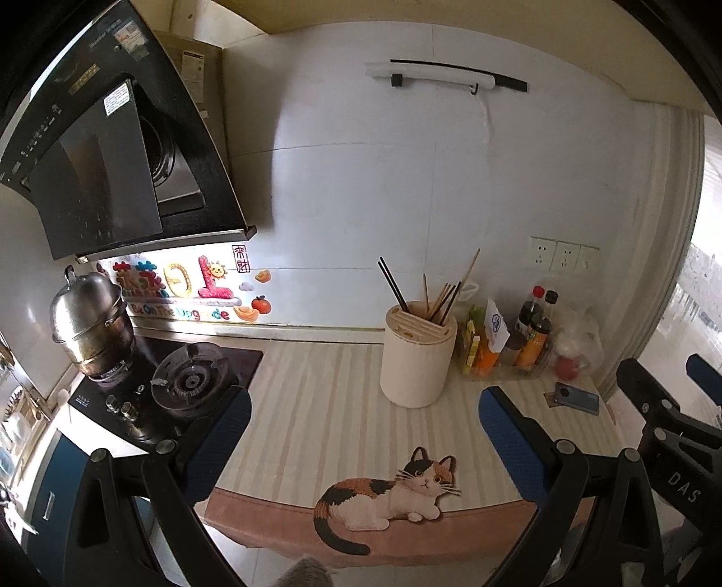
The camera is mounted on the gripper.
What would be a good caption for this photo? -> A home kitchen counter with a calico cat design on its striped cover, seen between robotic grippers.
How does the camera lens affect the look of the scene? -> The wide-angle lens makes straight edges look curved, and the corners of the picture are dark.
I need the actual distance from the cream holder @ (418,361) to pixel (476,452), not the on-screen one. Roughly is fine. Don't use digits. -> Twenty-five centimetres
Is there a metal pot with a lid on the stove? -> Yes, on the left burner.
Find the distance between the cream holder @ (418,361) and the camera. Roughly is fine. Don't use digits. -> Fifty-two centimetres
